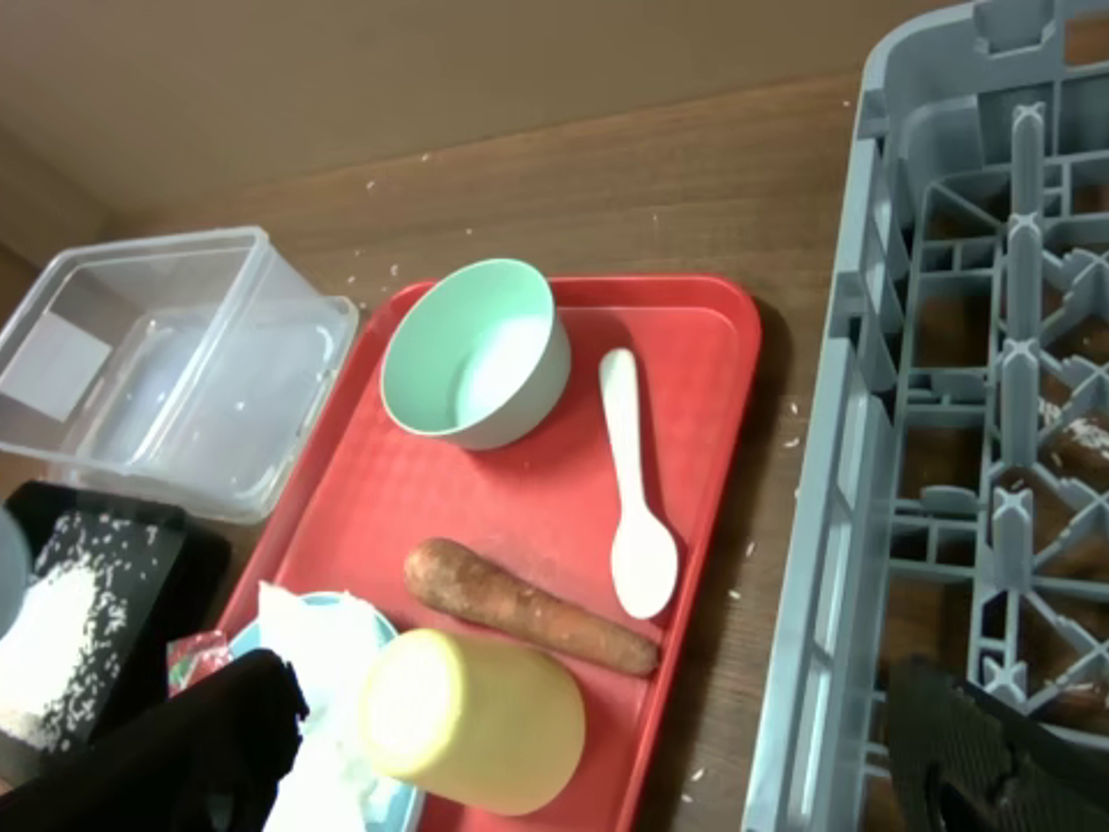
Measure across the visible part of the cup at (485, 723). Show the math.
Real size ≈ 10.0 cm
Endpoints: (361, 682), (581, 755)
Apparent size = √((581 - 361)² + (755 - 682)²) = 232 px
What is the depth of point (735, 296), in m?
0.403
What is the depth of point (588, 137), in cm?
55.5
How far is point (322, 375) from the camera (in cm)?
55.2
